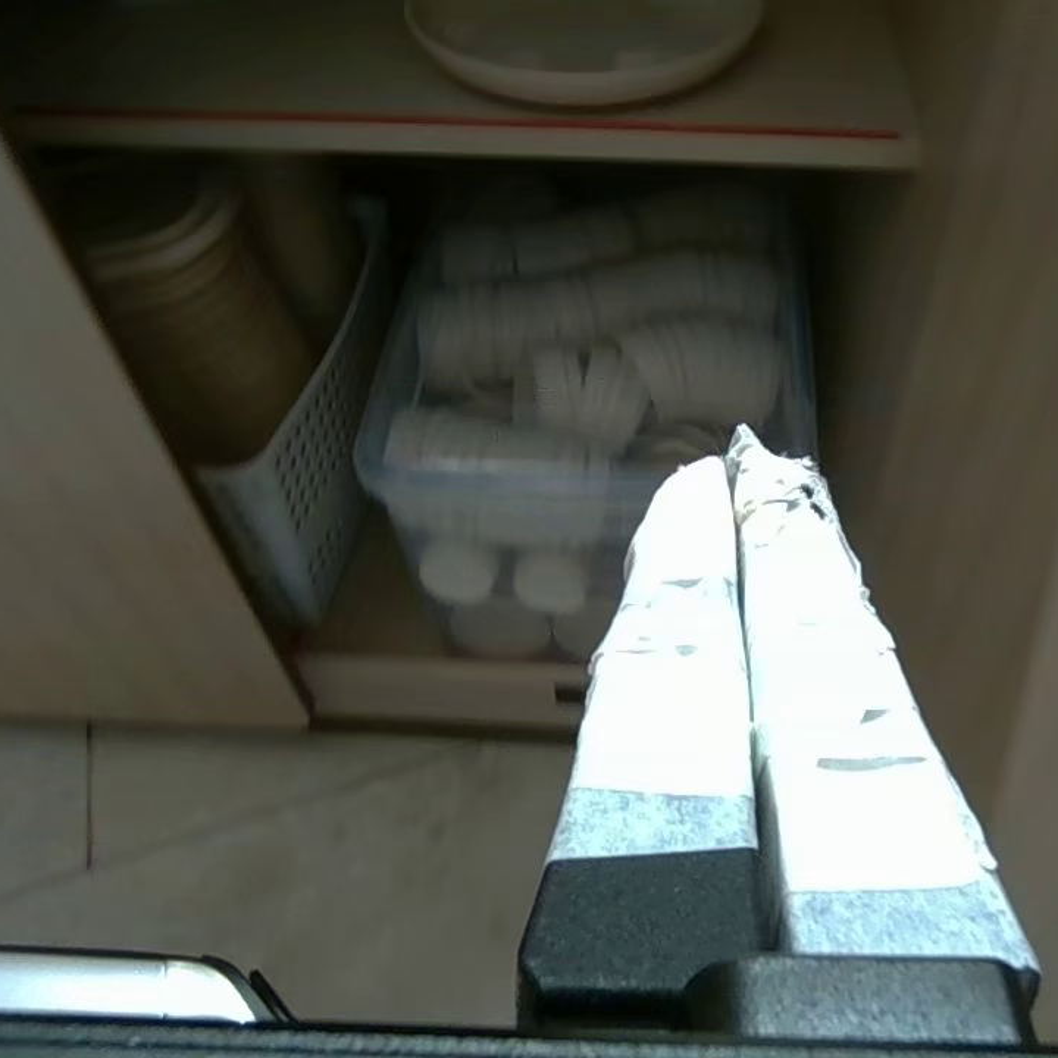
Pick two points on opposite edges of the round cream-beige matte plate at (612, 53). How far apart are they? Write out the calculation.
Actual size ≈ 16.7 cm
Edge pixels: (429, 53), (738, 53)
Size in pixels = 738 − 429 = 309 px
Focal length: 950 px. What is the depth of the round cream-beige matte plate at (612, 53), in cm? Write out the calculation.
Distance = focal length × actual size / size in pixels = 950 × 16.7 / 309 = 51.3 cm
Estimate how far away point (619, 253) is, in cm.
77.6
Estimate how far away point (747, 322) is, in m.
0.725
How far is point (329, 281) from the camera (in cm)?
75.1
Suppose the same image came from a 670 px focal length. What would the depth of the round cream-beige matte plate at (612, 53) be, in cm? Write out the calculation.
Distance = focal length × actual size / size in pixels = 670 × 16.7 / 309 = 36.2 cm
